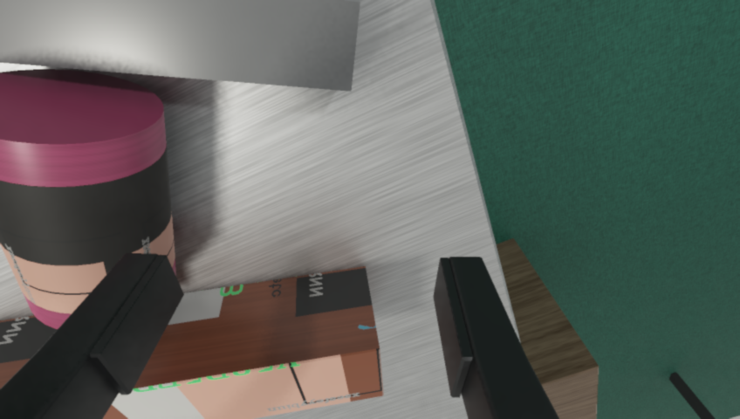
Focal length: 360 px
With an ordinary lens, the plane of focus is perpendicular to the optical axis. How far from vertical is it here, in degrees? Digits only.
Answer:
51
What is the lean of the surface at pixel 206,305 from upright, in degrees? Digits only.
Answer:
0
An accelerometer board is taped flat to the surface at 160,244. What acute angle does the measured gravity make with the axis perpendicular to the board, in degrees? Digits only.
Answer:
73
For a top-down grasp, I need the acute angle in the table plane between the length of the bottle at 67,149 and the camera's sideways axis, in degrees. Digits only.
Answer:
75
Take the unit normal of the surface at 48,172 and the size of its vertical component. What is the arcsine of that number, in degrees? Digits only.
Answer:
77
